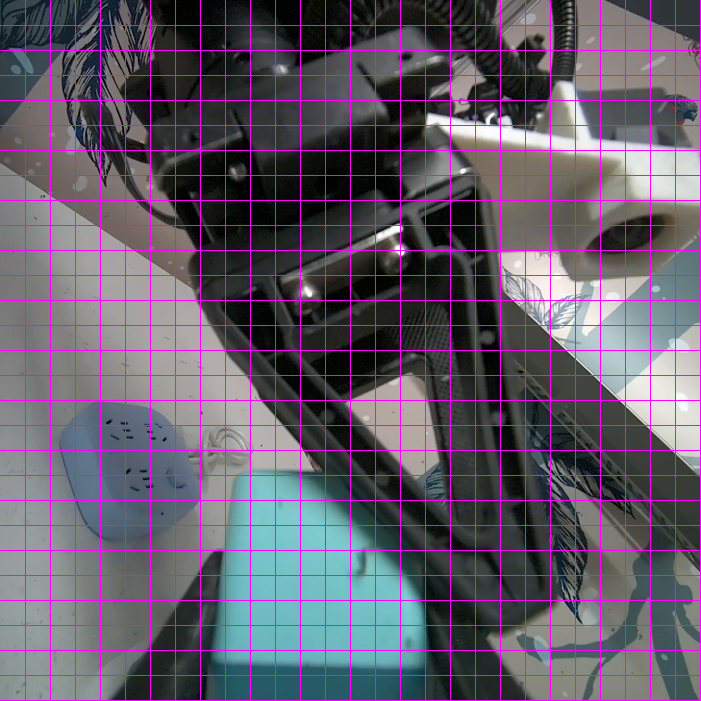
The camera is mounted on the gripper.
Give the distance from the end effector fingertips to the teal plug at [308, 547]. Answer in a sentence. From the end effector fingertips to the teal plug at [308, 547] it is 2.0 cm.
